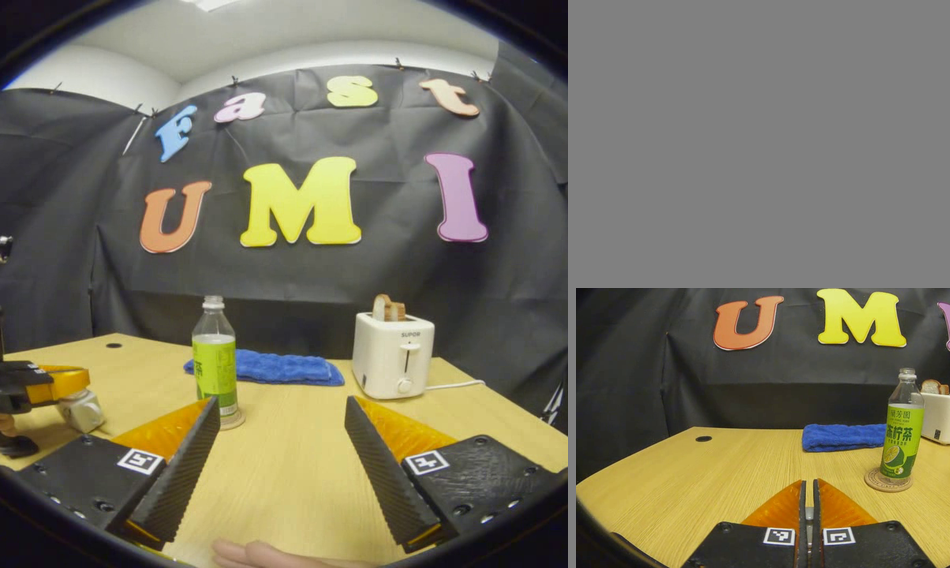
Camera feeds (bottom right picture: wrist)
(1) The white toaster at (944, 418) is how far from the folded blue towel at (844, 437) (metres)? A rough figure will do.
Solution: roughly 0.29m
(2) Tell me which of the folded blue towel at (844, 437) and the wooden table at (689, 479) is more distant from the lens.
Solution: I'd go with the folded blue towel.
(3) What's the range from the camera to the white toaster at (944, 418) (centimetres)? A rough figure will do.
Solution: I'd estimate 25cm.
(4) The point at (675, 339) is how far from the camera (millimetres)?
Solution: Roughly 656mm.
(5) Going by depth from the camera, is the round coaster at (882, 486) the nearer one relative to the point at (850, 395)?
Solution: Yes.
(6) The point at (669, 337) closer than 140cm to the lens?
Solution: Yes.
